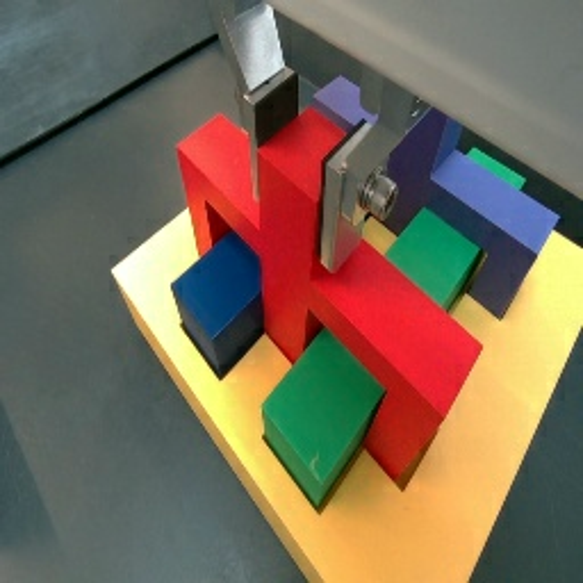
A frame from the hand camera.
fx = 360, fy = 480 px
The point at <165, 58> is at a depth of 43.7 cm.
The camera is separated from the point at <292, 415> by 15.6 cm.
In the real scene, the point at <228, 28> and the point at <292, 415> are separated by 11.5 cm, point to point.
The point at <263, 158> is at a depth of 12.9 cm.
